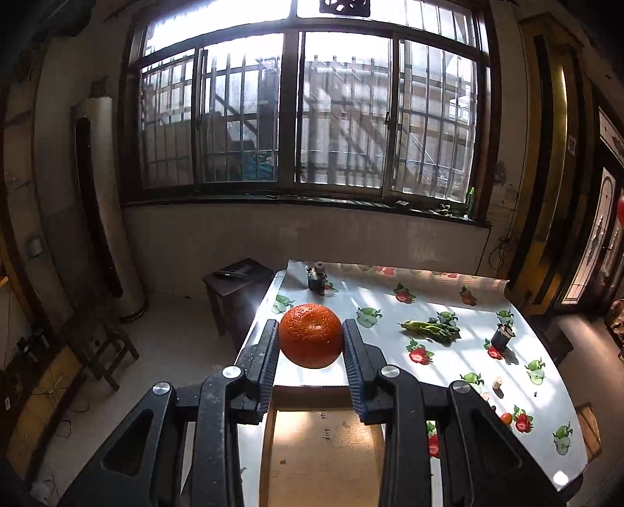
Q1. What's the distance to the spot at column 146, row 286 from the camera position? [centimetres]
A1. 177.2 centimetres

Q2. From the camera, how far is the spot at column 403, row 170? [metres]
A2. 1.315 metres

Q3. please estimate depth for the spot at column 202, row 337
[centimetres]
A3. 147.7 centimetres

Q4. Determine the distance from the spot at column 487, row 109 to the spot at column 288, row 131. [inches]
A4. 50.5 inches

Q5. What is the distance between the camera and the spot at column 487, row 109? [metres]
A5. 0.946 metres

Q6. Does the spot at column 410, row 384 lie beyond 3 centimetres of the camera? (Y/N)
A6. Y

